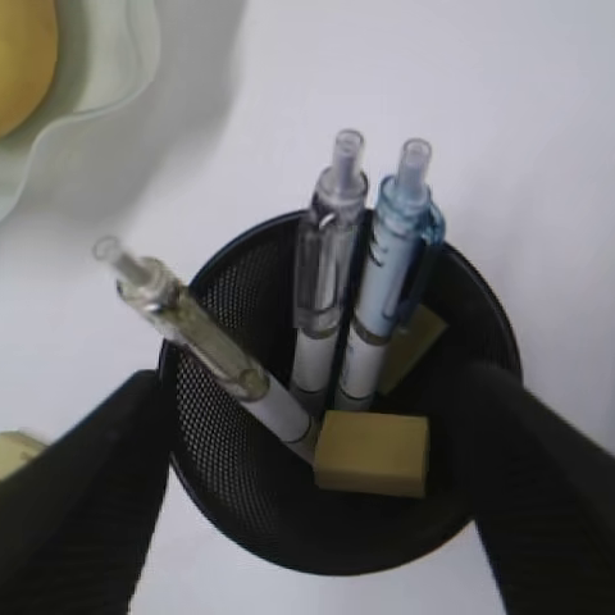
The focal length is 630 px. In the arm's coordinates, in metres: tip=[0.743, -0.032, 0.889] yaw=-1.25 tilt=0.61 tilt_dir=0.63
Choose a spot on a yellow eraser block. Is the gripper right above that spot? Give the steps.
Yellow eraser block: at (13, 449)
Going straight down, the gripper lands at: (358, 402)
Offset right in the image: about -0.140 m
Offset up in the image: about -0.018 m
Image right, in the arm's axes = (cos(yaw), sin(yaw)) = (cos(-1.25), sin(-1.25)) = (0.315, -0.949)
Image up, in the arm's axes = (-sin(yaw), cos(yaw)) = (0.949, 0.315)
Move = offset right * image right + offset up * image up = -0.140 * (0.315, -0.949) + (-0.018) * (0.949, 0.315) = (-0.061, 0.127) m
Goal = tip + move = (0.743, -0.032) + (-0.061, 0.127) = (0.682, 0.095) m
Length of the move = sqrt((-0.061)^2 + 0.127^2) = 0.141 m
Lined up (within 0.02 m)? 0.141 >= 0.02, so no
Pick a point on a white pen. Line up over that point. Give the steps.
White pen: at (409, 221)
Going straight down, the gripper lands at: (358, 402)
Offset right in the image: about 0.019 m
Offset up in the image: about 0.040 m
Image right, in the arm's axes = (cos(yaw), sin(yaw)) = (cos(-1.25), sin(-1.25)) = (0.315, -0.949)
Image up, in the arm's axes = (-sin(yaw), cos(yaw)) = (0.949, 0.315)
Move = offset right * image right + offset up * image up = 0.019 * (0.315, -0.949) + 0.040 * (0.949, 0.315) = (0.044, -0.005) m
Goal = tip + move = (0.743, -0.032) + (0.044, -0.005) = (0.787, -0.037) m
Length of the move = sqrt(0.044^2 + (-0.005)^2) = 0.044 m
Lined up before moving (within 0.02 m)? 0.044 >= 0.02, so no
